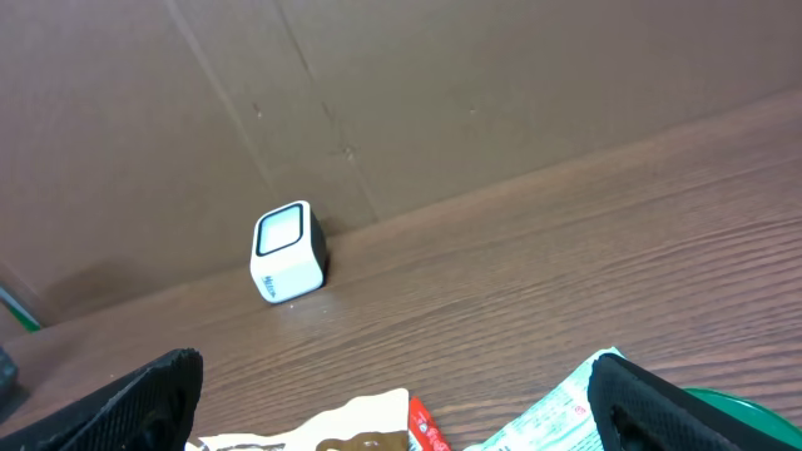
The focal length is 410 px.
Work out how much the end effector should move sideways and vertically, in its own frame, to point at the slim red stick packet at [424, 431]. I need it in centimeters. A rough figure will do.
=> right by 2 / down by 17
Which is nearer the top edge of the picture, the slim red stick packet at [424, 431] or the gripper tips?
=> the gripper tips
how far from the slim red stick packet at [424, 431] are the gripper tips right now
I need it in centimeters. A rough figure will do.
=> 21
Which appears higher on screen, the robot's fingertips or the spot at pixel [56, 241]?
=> the spot at pixel [56, 241]
